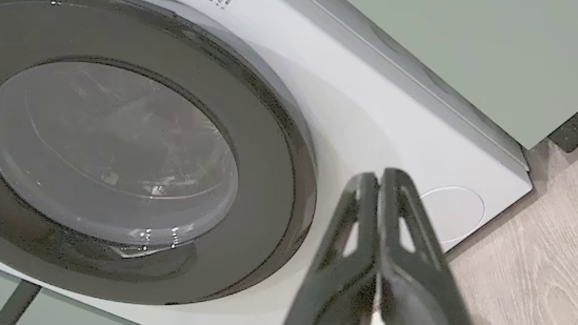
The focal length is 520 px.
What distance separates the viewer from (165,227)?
2.579 ft

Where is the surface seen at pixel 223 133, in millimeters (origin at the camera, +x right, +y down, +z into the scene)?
(-72, -34, 608)

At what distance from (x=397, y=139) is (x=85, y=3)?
0.369 m

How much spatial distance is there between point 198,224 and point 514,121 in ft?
1.505

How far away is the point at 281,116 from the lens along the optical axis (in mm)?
568

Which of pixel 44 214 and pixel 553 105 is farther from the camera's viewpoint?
pixel 44 214

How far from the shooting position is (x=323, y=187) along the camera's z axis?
2.236 ft

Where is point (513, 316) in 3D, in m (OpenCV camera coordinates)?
(0.286, 0.199, 0.636)

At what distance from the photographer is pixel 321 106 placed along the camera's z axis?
0.598 meters

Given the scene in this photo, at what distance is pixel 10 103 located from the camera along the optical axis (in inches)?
25.62

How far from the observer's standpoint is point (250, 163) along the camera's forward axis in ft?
2.069

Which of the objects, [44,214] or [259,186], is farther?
[44,214]

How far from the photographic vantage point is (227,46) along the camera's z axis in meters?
0.526

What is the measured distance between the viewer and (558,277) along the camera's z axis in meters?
0.602

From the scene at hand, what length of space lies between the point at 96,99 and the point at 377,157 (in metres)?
0.347

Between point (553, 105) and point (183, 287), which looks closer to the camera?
point (553, 105)

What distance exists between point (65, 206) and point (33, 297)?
0.206 metres

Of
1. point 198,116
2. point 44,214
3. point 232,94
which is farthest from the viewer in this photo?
point 44,214

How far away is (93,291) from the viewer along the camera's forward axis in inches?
31.57

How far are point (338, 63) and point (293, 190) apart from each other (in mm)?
173

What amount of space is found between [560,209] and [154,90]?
540mm

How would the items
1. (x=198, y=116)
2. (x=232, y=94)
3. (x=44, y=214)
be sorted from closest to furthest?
(x=232, y=94) → (x=198, y=116) → (x=44, y=214)

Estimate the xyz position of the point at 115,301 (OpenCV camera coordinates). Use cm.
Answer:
(-24.5, 19.9, 81.3)
